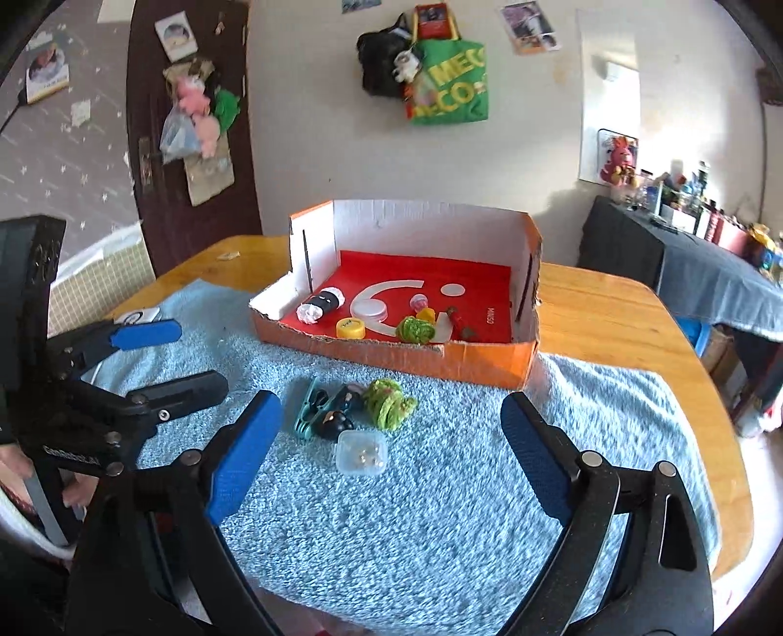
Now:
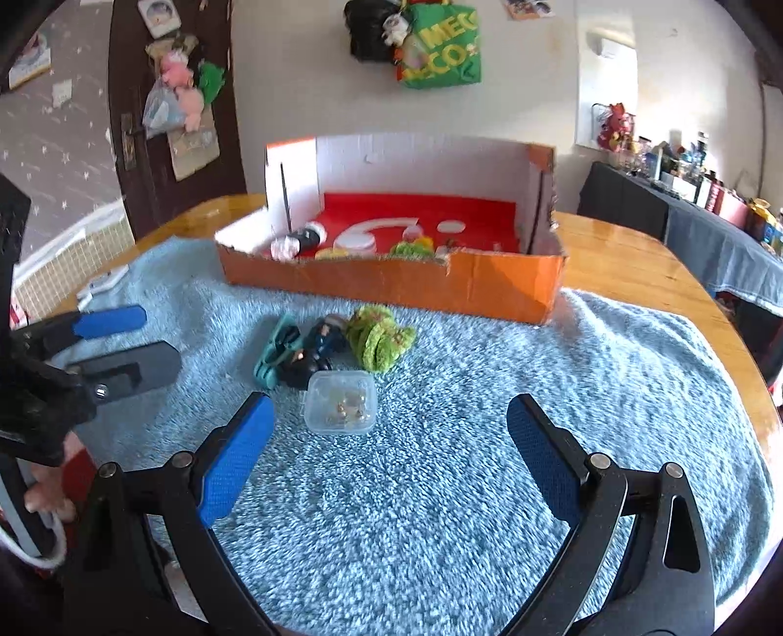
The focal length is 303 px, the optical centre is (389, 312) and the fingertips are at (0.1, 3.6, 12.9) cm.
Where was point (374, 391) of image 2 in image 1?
[385, 444]
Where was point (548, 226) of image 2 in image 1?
[532, 303]
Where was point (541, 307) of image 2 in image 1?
[517, 378]
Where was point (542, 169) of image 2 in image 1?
[531, 252]
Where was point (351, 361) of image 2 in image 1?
[368, 421]
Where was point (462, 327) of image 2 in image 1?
[454, 392]
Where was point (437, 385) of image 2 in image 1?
[431, 440]
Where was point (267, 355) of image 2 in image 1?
[304, 414]
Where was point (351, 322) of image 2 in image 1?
[368, 392]
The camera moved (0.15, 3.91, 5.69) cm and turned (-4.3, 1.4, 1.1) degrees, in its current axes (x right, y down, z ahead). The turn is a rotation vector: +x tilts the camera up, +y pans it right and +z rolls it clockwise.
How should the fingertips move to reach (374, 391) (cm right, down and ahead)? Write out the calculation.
In image 1: (385, 444)
Lens distortion: too large to triangulate
Estimated depth ≈ 14.3 cm
Right of the camera = (x − centre x) × depth / focal length = (374 − 389) × 14.3 / 303 = -0.7 cm
Down from the camera = (y − centre y) × depth / focal length = (391 − 312) × 14.3 / 303 = 3.7 cm
Offset = (right, down, depth) − fingertips = (-0.7, 3.7, 14.3) − (0.1, 3.6, 12.9) = (-0.8, 0.1, 1.4) cm
Would closing now pinch that exact spot? maybe
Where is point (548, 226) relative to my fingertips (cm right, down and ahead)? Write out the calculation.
In image 1: (532, 303)
Lens distortion: too large to triangulate
Estimated depth ≈ 21.4 cm
Right of the camera ≈ 12.9 cm
Down from the camera ≈ -7.0 cm
Offset = (right, down, depth) − fingertips = (12.9, -7.0, 21.4) − (0.1, 3.6, 12.9) = (12.8, -10.6, 8.5) cm
Would closing now pinch that exact spot? no
